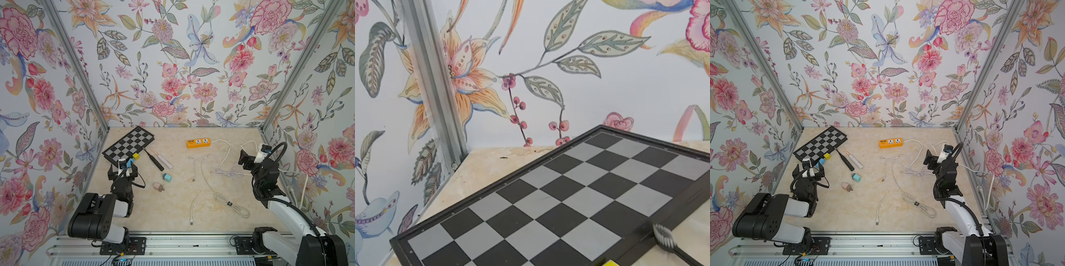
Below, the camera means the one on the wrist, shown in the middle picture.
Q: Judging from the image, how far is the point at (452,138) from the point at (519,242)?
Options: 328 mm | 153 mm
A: 328 mm
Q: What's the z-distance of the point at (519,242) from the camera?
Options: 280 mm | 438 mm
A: 280 mm
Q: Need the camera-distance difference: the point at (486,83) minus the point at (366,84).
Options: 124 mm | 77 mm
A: 124 mm
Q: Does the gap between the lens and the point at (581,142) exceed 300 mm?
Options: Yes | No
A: Yes
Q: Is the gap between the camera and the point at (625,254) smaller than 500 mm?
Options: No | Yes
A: Yes
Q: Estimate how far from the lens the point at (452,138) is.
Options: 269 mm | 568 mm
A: 568 mm
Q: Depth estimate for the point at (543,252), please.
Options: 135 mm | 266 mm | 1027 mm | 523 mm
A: 266 mm
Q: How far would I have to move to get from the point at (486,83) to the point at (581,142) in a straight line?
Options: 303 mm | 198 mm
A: 198 mm
